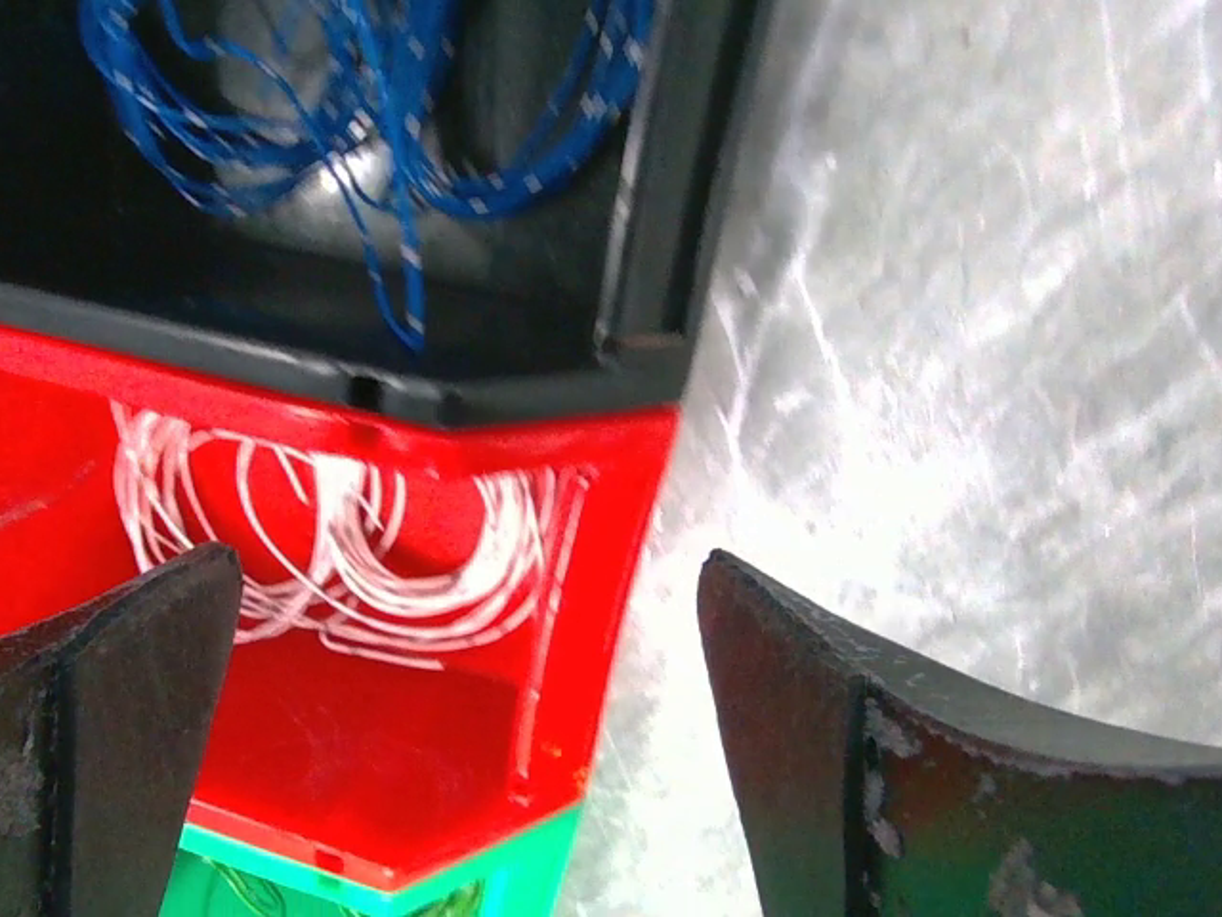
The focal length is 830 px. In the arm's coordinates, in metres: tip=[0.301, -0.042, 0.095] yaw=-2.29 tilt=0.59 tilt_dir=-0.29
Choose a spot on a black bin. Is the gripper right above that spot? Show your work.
Black bin: at (14, 224)
Going straight down, the gripper lands at: (563, 421)
Error right in the picture ≈ -0.128 m
Error up in the picture ≈ 0.052 m
Picture right, in the arm's axes = (cos(yaw), sin(yaw)) = (cos(-2.29), sin(-2.29)) = (-0.659, -0.752)
Picture up, in the arm's axes = (-sin(yaw), cos(yaw)) = (0.752, -0.659)
Move = error right × picture right + error up × picture up = -0.128 × (-0.659, -0.752) + 0.052 × (0.752, -0.659) = (0.123, 0.062) m
New position = tip + move = (0.301, -0.042) + (0.123, 0.062) = (0.424, 0.020) m
Distance to move = √(0.123² + 0.062²) = 0.138 m
Lined up (within 0.02 m)? 0.138 ≥ 0.02, so no
